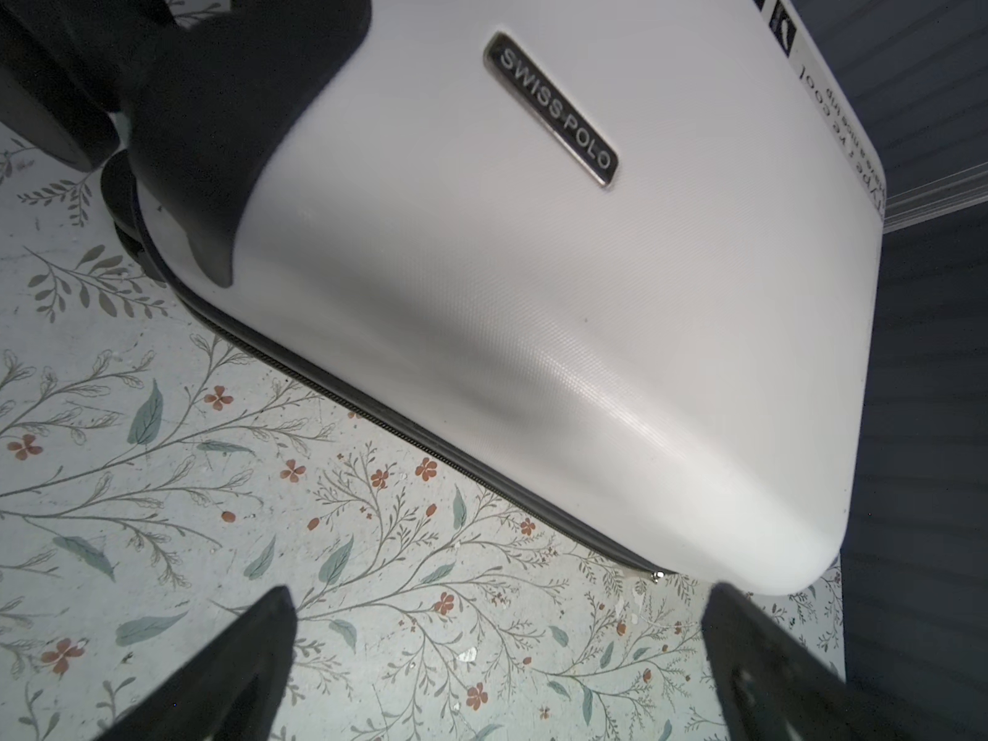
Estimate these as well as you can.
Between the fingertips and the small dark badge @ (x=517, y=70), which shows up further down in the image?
In the image, the fingertips appear further down.

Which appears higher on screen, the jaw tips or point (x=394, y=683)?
In the image, the jaw tips appear higher than point (x=394, y=683).

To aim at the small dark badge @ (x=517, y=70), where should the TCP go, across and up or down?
Adjust 8mm to the right and 108mm up.

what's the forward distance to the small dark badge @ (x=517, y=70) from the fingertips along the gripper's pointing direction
It's 94mm.

